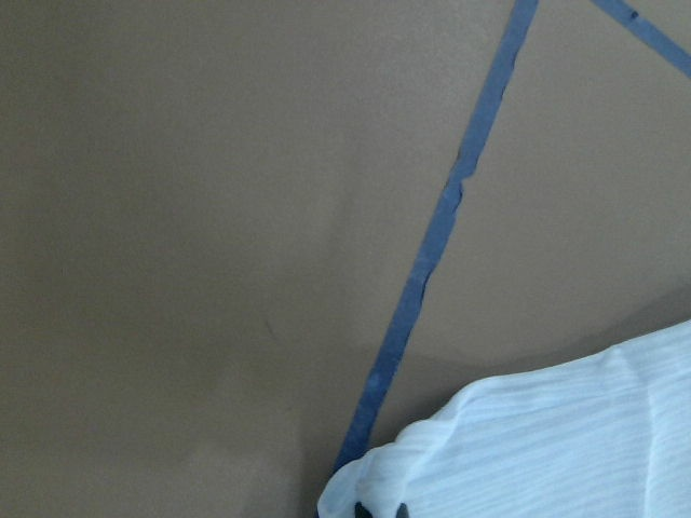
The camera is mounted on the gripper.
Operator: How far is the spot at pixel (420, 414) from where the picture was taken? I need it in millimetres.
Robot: About 197 mm.
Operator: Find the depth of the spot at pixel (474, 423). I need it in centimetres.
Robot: About 19.3 cm.
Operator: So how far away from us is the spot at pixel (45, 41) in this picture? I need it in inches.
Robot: About 6.1 in.
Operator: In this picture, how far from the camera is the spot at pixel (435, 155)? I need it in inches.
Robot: About 7.8 in.
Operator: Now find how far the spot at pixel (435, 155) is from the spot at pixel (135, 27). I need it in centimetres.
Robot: About 11.5 cm.
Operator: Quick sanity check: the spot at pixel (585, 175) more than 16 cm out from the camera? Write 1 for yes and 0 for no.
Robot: 1
